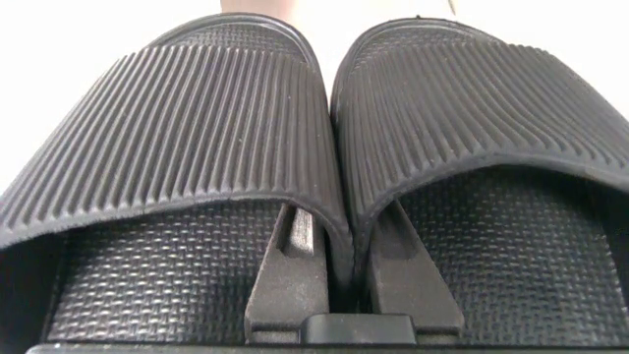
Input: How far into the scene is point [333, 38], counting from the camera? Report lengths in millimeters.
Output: 413 millimeters.
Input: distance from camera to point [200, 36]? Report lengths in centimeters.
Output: 15.2 centimeters.
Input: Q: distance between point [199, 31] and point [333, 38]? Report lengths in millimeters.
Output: 290 millimeters.
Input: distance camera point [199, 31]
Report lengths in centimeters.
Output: 15.5 centimeters.
